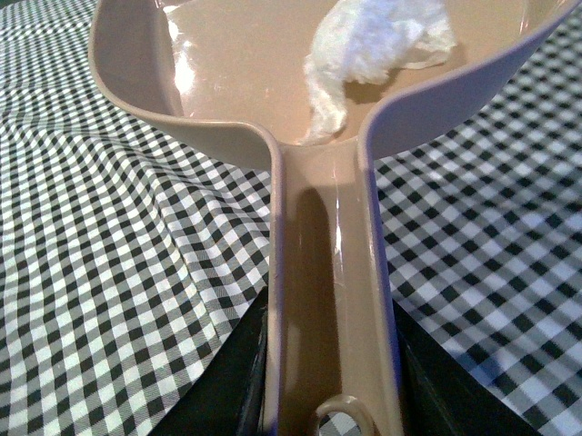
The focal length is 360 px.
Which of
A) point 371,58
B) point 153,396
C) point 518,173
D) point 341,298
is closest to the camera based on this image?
point 341,298

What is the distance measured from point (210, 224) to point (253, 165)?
0.666ft

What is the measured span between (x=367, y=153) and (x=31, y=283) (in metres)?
0.363

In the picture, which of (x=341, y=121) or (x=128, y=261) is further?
(x=128, y=261)

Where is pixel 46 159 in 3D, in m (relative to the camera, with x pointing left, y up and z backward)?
(0.311, 0.081, -0.459)

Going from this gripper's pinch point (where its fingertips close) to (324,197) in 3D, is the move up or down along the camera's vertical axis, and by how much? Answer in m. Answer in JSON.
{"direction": "up", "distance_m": 0.029}

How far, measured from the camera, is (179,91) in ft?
0.653

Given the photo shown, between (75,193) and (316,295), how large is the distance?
40.1 cm

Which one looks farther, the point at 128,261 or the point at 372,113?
the point at 128,261

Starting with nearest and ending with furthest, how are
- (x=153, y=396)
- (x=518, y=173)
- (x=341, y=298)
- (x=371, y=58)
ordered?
1. (x=341, y=298)
2. (x=371, y=58)
3. (x=153, y=396)
4. (x=518, y=173)

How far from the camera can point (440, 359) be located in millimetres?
73

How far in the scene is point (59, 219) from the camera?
1.257 feet

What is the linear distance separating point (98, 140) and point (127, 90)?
309mm

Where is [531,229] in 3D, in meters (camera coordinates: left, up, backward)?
(-0.183, -0.005, -0.273)

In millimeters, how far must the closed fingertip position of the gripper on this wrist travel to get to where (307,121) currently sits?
100

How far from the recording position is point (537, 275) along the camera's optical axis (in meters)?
0.249

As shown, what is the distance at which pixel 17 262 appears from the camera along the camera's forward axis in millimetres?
354

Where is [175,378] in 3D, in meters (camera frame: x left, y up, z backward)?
(0.081, -0.109, -0.252)

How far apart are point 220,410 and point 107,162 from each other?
0.413 m

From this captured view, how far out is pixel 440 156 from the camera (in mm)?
342

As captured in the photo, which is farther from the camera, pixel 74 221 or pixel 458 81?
pixel 74 221

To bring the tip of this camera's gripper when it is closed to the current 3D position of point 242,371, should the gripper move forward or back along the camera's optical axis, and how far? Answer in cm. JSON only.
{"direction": "back", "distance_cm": 3.2}

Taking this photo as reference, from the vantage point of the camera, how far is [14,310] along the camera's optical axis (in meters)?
0.315

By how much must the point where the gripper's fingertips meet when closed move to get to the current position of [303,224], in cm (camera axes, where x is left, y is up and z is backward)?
(0.5, 2.1, -0.3)

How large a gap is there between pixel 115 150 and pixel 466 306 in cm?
38.9

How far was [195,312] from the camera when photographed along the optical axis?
0.286 metres

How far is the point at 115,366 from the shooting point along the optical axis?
26.6cm
